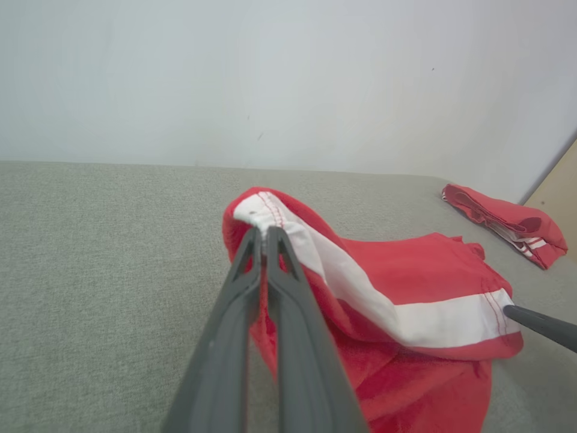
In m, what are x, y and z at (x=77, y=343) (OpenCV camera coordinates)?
(-0.131, 0.079, 0.164)

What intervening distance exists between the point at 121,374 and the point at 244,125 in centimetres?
49.6

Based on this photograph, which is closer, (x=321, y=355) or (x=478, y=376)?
(x=321, y=355)

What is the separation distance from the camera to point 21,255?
19.9cm

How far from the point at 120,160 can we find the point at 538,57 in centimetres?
108.9

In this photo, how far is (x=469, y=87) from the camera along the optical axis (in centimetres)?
78.5

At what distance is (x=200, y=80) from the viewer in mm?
491

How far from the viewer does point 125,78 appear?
43.7cm

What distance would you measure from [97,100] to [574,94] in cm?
139.9

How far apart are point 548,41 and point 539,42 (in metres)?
0.040

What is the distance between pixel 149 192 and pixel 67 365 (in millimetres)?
199

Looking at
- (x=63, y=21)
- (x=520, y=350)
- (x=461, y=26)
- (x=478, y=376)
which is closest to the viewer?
(x=478, y=376)

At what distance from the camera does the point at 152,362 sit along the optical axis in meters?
0.170

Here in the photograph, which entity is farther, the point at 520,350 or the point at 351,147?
the point at 351,147

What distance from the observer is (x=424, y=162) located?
874 millimetres

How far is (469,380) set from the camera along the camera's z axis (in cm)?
23.9

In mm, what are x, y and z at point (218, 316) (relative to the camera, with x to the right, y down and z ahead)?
(-17, 25, 69)

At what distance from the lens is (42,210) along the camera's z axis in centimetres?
24.4

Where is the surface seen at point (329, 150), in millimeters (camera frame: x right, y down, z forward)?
(95, -155, 701)

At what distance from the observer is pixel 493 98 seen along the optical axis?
2.775ft

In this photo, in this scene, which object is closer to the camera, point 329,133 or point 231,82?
point 231,82

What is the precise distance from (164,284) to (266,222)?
0.148m

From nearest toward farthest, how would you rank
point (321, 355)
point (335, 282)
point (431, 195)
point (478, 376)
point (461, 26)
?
1. point (321, 355)
2. point (335, 282)
3. point (478, 376)
4. point (431, 195)
5. point (461, 26)
